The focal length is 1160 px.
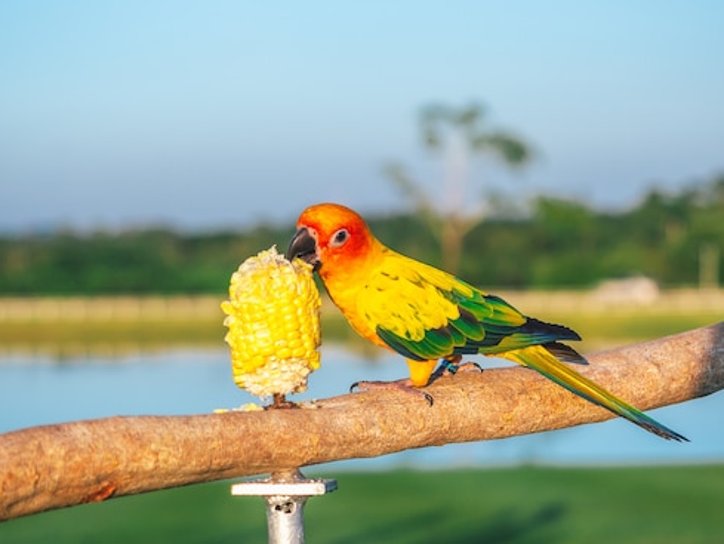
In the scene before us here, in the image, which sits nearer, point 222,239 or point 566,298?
point 566,298

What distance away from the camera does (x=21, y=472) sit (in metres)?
1.72

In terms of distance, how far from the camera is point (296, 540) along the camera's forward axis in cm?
195

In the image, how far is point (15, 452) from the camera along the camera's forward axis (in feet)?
5.62

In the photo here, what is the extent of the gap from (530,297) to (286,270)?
24.3m

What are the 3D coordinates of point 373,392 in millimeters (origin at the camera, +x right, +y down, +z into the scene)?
(24, 242, 2345)

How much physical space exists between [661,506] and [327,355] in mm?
11828

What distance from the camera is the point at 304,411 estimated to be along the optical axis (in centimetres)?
209

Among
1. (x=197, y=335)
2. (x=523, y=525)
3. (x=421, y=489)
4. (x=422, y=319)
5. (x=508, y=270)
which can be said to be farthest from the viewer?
(x=508, y=270)

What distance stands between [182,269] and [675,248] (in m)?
13.4

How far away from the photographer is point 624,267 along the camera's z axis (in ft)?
97.5

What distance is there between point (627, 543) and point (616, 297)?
19365mm

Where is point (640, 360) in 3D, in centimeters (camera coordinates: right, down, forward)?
(63, 20, 264)

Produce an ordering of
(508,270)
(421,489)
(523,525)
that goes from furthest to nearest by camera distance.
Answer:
(508,270) → (421,489) → (523,525)

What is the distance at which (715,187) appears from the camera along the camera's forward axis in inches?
1362

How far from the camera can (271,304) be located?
6.88 feet

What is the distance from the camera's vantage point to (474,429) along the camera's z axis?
7.94 feet

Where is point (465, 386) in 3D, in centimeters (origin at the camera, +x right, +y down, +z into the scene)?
(22, 24, 244)

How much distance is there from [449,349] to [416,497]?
656cm

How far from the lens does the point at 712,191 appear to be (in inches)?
1341

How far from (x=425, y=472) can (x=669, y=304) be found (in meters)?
17.2

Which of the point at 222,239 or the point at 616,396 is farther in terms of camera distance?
the point at 222,239

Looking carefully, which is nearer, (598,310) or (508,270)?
(598,310)
